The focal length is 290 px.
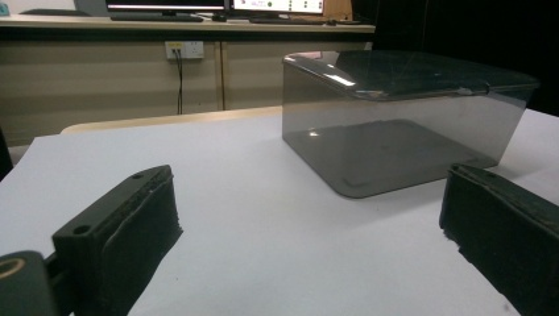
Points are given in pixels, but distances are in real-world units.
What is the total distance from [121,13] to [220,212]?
5.419ft

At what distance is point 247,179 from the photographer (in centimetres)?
28.5

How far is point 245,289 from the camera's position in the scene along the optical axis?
17.7 centimetres

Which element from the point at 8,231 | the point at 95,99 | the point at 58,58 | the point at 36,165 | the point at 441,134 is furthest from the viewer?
the point at 95,99

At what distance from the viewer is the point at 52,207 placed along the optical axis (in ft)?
0.78

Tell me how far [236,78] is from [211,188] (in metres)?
1.34

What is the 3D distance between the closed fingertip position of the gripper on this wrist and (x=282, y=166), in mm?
197

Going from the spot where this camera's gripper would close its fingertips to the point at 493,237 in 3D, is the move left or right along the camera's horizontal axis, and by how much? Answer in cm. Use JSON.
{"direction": "right", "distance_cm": 4.5}

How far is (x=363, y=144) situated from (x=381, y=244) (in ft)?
0.26

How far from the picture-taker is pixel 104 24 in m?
1.13

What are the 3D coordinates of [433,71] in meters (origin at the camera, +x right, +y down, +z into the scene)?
(0.149, -0.084, 0.277)

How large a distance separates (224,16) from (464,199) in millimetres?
1793

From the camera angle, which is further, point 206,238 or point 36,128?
point 36,128

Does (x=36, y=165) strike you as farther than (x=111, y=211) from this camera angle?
Yes

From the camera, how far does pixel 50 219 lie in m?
0.22

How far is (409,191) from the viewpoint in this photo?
10.93 inches

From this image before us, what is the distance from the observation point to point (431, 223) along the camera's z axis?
238mm

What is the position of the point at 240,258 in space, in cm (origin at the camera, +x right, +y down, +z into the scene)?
(-2.7, 7.0, 19.7)

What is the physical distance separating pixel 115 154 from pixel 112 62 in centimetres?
114.9

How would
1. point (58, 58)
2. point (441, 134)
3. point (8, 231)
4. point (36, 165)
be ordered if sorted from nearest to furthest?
point (8, 231) → point (441, 134) → point (36, 165) → point (58, 58)

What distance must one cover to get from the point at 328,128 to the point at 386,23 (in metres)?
1.31

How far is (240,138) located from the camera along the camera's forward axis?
0.37 meters

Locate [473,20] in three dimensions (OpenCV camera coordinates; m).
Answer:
(0.825, -0.587, 1.208)

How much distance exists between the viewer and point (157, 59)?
130.4cm

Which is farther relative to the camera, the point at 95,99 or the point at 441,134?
the point at 95,99

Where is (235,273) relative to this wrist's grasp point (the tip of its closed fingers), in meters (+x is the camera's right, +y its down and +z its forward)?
(-0.039, 0.068, 0.073)

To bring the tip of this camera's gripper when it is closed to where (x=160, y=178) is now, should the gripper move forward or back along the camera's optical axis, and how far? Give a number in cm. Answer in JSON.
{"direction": "back", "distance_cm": 3.0}
